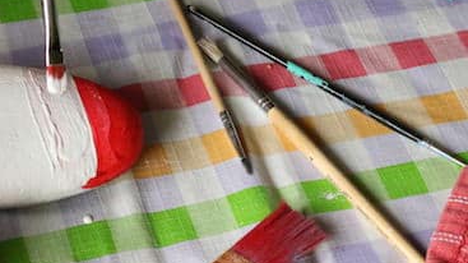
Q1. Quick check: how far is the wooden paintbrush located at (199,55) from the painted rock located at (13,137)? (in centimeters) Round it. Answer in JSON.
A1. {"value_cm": 11}

